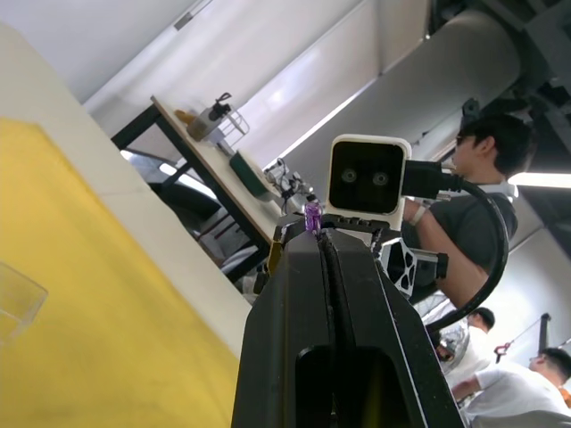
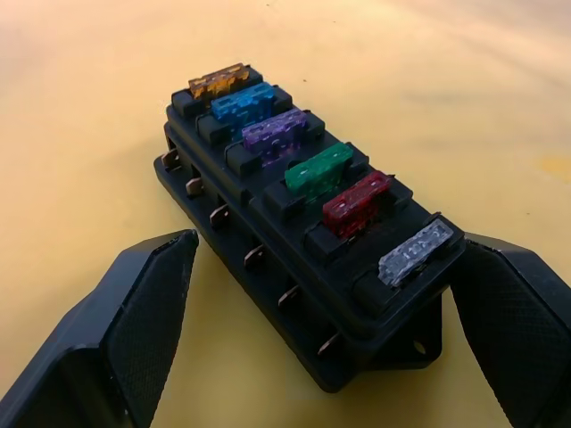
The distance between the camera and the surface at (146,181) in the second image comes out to 13 cm.
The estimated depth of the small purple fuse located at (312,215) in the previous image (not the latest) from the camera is 11 cm.
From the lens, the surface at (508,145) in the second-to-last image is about 106 cm away.
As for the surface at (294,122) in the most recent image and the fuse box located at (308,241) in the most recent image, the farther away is the surface at (294,122) in the most recent image.
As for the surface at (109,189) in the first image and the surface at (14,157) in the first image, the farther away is the surface at (109,189) in the first image.
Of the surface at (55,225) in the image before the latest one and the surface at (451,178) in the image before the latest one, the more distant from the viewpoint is the surface at (55,225) in the image before the latest one.
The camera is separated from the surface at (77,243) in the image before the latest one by 35 cm.
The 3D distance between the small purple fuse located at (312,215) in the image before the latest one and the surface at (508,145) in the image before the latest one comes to 117 cm.
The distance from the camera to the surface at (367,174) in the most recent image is 9 cm.
